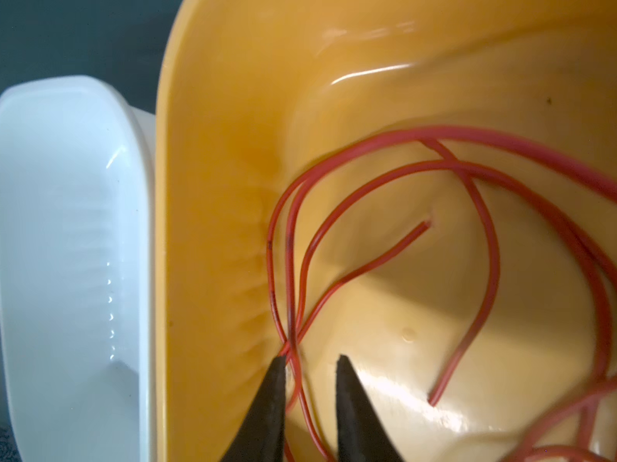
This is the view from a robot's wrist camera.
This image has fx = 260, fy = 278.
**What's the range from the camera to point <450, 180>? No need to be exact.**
Roughly 10 centimeters from the viewpoint.

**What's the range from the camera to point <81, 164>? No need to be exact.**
Roughly 19 centimeters from the viewpoint.

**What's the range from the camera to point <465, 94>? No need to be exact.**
Roughly 9 centimeters from the viewpoint.

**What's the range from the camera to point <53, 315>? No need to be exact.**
Roughly 20 centimeters from the viewpoint.

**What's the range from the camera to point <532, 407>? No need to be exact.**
Roughly 10 centimeters from the viewpoint.

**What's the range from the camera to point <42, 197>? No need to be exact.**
Roughly 18 centimeters from the viewpoint.

